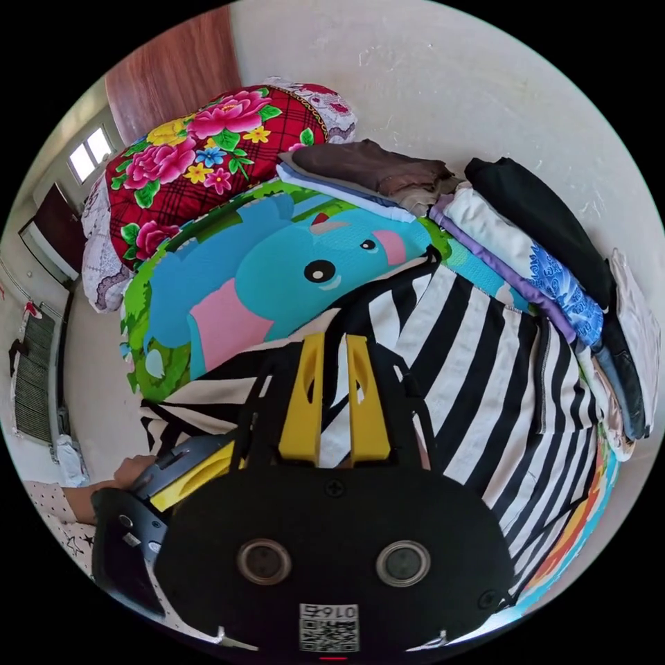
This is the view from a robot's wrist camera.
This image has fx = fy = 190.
Question: Estimate depth: the cartoon elephant-print mat at (276, 277). Measure in cm.
Answer: 30.6 cm

Question: Where along the depth axis is the point at (246, 323), counting from the camera (cm)?
Answer: 27.5 cm

Question: What distance is there between the point at (474, 352) and the cartoon elephant-print mat at (276, 277) (cm)?
Answer: 32.8 cm

Question: need distance the point at (246, 323) to the point at (210, 393)
Measure in cm.
Answer: 11.3 cm

Question: Find how much deeper the point at (210, 393) is than the point at (373, 349) in this image. Measure in cm.
Answer: 11.7 cm

Question: Give me the direct distance from the point at (396, 220) to the point at (310, 248). Measure in cm.
Answer: 19.5 cm

Question: Guess how far the point at (396, 220) is from the lens. Measure in cm.
Answer: 35.6 cm

